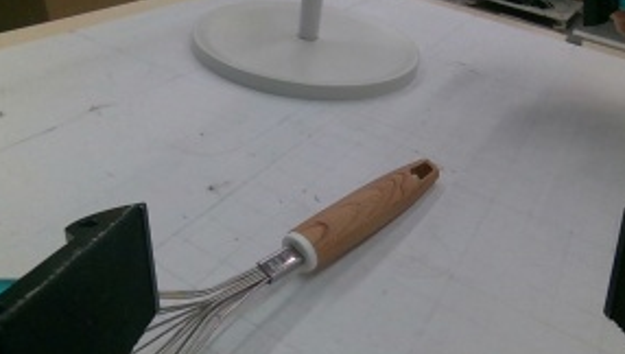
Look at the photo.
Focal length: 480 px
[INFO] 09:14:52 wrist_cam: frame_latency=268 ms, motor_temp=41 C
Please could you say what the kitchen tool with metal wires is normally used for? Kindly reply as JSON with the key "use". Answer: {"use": "beating or mixing ingredients such as eggs, cream or batter"}
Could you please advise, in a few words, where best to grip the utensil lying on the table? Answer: By its wooden handle
What's the distance from my viewpoint to the whisk at (309, 254)? Answer: 21.1 centimetres.
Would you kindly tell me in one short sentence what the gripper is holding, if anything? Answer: The gripper doesn't appear to be holding anything.
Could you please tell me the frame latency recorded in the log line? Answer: 268 ms
